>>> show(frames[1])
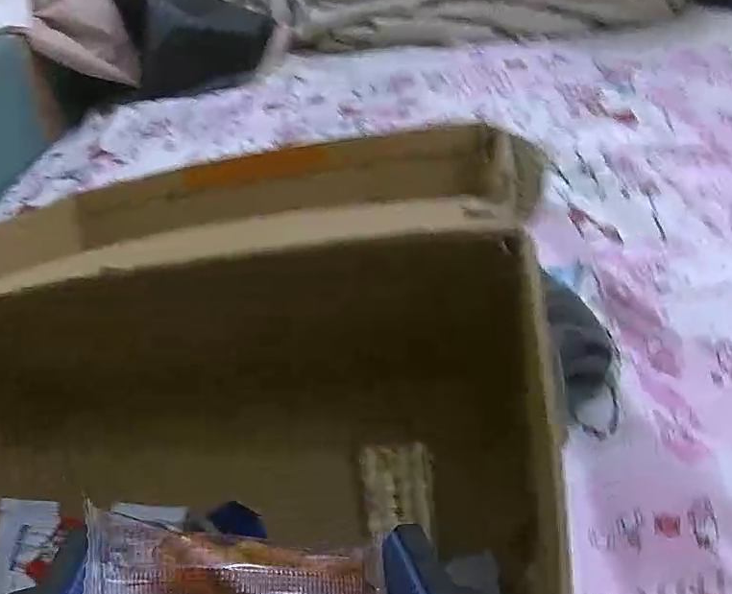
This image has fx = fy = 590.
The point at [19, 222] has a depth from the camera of 33.0 cm.
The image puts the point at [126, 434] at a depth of 28.7 cm.
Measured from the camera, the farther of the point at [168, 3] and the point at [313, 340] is the point at [168, 3].
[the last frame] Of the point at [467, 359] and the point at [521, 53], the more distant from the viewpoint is the point at [521, 53].
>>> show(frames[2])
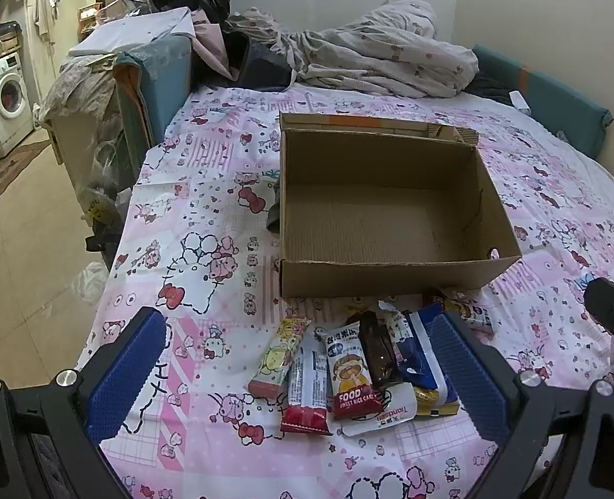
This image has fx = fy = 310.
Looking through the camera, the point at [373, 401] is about 24.8 cm away.
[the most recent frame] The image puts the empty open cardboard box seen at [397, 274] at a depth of 31.3 cm.
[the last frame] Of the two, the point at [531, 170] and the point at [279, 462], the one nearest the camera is the point at [279, 462].
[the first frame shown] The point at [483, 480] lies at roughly 24.4 cm from the camera.
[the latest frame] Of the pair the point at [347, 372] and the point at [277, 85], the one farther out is the point at [277, 85].
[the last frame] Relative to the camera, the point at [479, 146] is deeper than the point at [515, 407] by 65.2 cm.
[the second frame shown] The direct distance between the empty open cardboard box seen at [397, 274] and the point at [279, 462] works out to 21.4 cm.
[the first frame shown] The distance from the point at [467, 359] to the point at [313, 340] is 6.8 cm.
